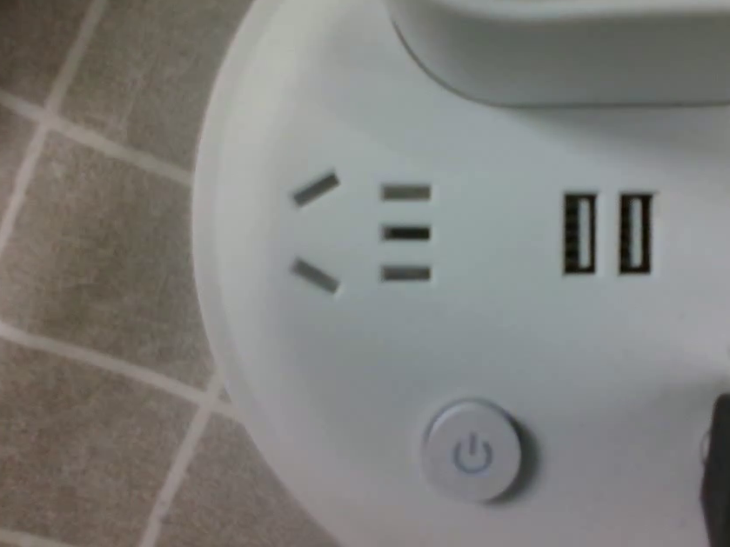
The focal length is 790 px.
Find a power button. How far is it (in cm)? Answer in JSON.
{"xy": [471, 450], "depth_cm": 12.2}
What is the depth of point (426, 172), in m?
0.12
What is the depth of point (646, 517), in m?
0.12
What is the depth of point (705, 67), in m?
0.10
